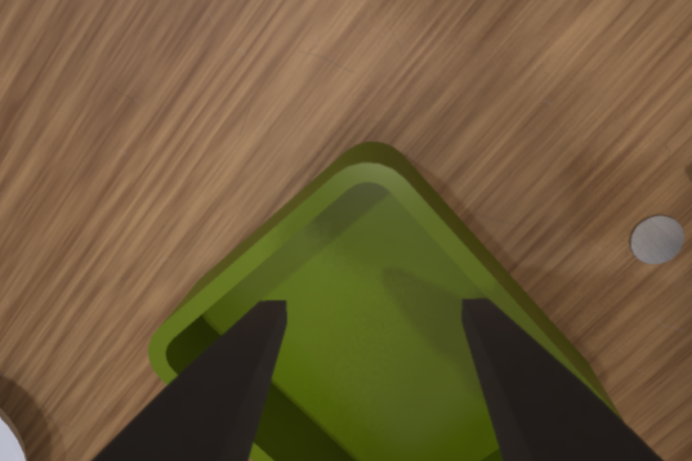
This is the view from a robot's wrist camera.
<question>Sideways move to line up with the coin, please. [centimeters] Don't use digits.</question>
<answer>Right twelve centimetres</answer>
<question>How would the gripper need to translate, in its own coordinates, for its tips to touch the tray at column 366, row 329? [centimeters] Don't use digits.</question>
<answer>Left zero centimetres, then down five centimetres, then forward seven centimetres</answer>
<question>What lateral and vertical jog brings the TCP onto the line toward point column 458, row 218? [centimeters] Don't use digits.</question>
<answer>Right three centimetres, then up zero centimetres</answer>
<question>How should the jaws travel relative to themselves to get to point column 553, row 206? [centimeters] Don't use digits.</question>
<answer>Right seven centimetres, then up one centimetre, then forward seven centimetres</answer>
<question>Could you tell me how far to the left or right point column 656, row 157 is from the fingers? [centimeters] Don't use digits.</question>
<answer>Right eleven centimetres</answer>
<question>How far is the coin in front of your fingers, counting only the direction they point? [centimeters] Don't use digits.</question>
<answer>Six centimetres</answer>
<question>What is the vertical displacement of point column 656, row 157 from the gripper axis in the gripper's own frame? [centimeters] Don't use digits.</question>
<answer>Up three centimetres</answer>
